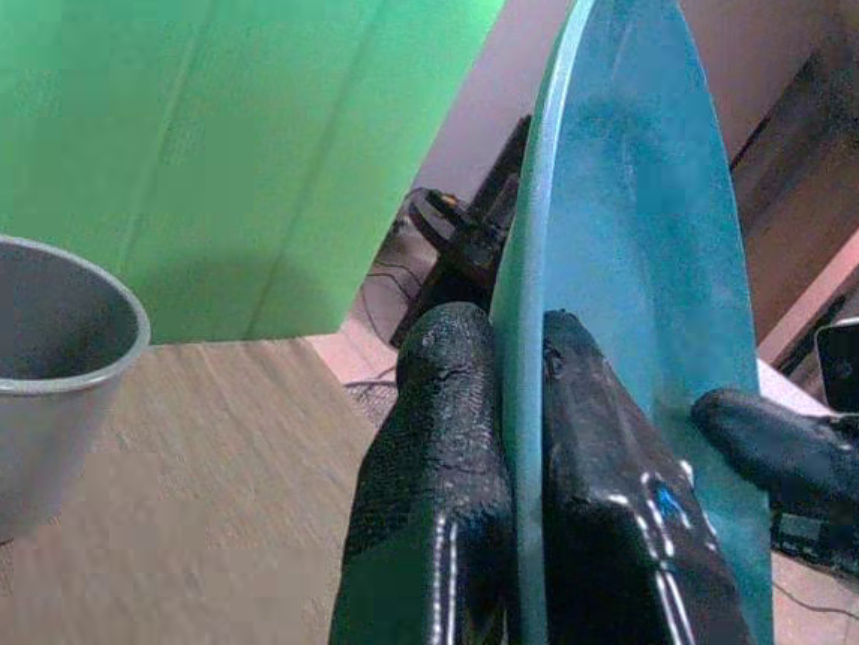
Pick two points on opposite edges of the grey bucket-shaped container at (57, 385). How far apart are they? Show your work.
Real size ≈ 10.7 cm
Edge pixels: (57, 249), (57, 510)
Size in the image = 510 - 249 = 261 px
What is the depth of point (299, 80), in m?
0.333
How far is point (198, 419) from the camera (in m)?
0.344
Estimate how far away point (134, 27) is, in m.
0.262
